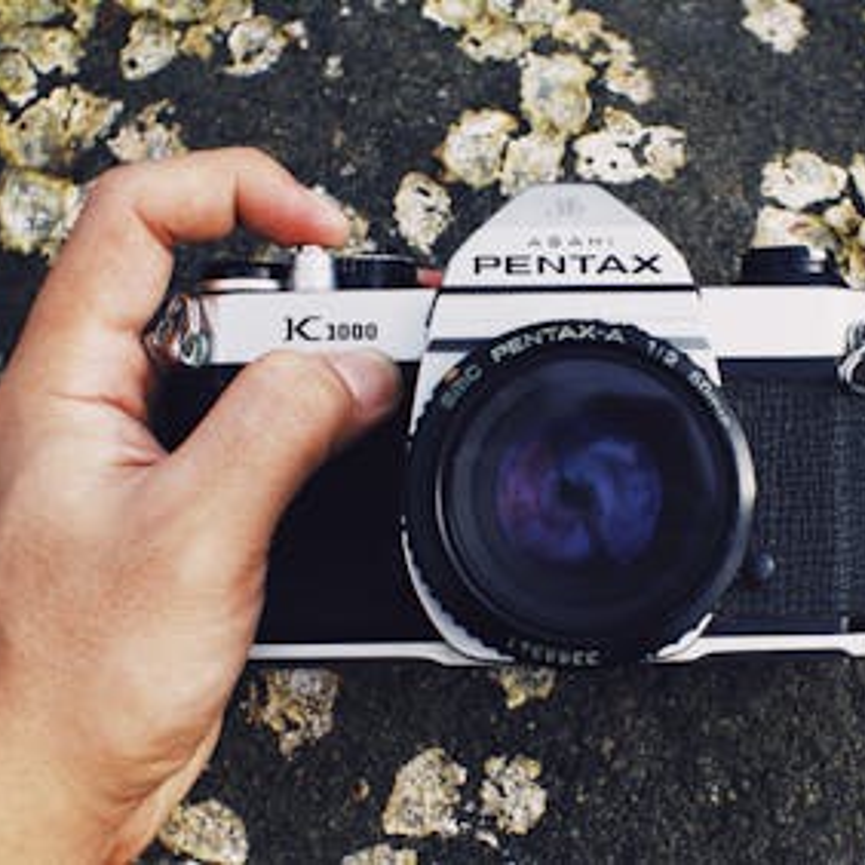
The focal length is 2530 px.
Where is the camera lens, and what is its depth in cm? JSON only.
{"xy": [578, 495], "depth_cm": 47.9}
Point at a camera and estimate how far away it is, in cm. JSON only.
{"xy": [562, 449], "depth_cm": 48.0}
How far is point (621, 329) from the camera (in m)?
0.467
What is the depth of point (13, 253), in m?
0.596
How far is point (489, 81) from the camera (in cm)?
60.7
